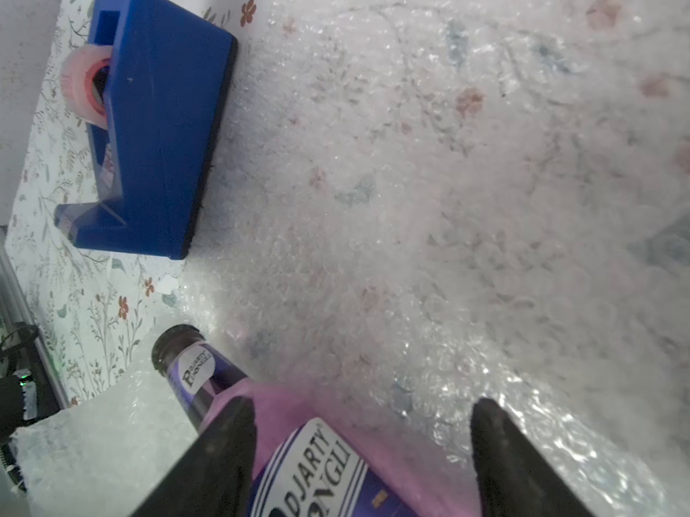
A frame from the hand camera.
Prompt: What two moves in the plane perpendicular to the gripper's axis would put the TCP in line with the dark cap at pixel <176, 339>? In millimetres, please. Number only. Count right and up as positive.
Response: (-103, -57)

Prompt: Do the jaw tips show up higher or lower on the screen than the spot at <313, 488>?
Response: higher

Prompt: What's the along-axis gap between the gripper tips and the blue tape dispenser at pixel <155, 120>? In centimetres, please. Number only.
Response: 15.8

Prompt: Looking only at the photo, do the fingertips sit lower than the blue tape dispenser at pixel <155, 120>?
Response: yes

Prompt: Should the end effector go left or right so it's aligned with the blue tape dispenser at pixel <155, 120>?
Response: left

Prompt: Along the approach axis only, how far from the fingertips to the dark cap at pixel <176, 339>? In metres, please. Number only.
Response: 0.085

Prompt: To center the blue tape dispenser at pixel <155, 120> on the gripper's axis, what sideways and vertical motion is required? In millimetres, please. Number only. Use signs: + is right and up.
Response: (-128, 37)

